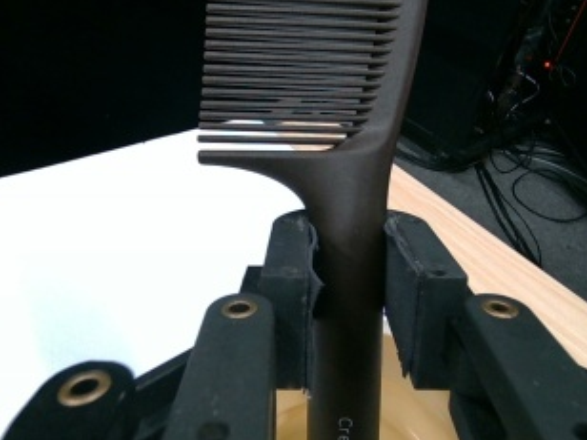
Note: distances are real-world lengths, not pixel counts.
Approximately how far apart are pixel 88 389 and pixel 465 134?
1582 mm

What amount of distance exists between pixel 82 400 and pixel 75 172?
13.72 inches

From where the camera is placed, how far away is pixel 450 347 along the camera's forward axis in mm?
74

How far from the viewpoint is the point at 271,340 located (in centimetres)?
6.4

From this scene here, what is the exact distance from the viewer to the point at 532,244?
4.167 feet

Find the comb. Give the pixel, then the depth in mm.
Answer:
(328, 107), 95 mm

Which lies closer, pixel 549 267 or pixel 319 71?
pixel 319 71

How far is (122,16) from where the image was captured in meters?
0.373

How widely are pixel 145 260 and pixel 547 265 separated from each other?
4.144ft

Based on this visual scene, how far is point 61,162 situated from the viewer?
37.0cm

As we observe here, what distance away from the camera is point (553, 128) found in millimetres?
1629

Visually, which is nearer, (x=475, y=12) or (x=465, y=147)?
(x=475, y=12)

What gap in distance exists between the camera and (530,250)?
4.101 ft

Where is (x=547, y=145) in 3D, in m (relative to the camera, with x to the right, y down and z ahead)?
(1.068, -0.312, 1.682)

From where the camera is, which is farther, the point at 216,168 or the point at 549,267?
the point at 549,267

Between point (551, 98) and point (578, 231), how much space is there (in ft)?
1.861

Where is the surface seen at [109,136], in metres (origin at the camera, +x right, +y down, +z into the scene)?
(-0.184, -0.084, 0.424)

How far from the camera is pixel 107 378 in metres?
0.062
